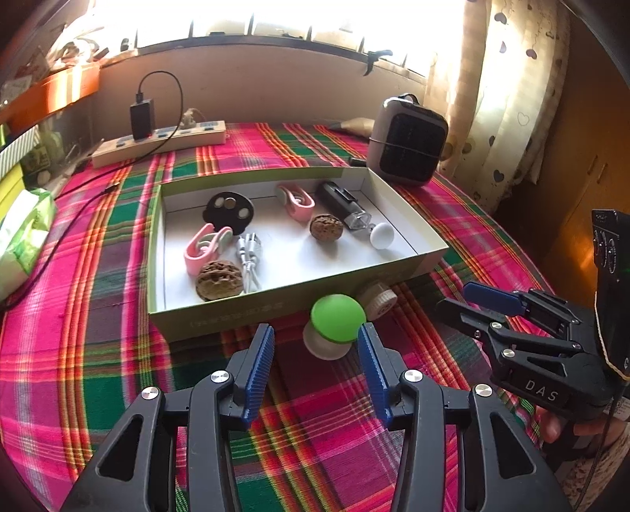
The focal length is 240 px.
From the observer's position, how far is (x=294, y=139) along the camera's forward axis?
0.416 metres

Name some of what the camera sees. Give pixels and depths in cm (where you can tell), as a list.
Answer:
- coiled white cable [250,258]
- brown walnut [219,281]: 13.8 cm
- pink clip [205,248]: 16.7 cm
- cream ribbed round cap [380,301]: 15.8 cm

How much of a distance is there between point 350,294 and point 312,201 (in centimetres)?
10.5

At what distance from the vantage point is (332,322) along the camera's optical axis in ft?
0.442

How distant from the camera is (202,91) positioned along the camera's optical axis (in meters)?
0.400

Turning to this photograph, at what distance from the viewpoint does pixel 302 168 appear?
9.71 inches

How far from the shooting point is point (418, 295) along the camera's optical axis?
0.663 ft

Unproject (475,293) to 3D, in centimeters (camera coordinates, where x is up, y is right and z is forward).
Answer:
(-2.1, 13.5, 17.2)

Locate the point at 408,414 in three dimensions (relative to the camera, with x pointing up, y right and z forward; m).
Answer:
(-0.046, 0.030, 0.062)

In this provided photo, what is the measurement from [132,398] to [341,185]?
0.293m

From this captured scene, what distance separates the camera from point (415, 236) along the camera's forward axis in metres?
0.237

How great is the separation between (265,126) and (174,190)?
1.127 ft

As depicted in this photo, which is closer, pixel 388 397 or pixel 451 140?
pixel 388 397

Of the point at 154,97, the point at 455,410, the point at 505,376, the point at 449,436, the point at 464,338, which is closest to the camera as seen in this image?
the point at 455,410

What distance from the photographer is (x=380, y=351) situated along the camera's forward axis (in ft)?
0.305

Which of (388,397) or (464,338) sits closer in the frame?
(388,397)

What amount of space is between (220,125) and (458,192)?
47.8cm

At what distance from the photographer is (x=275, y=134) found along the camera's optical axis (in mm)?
426
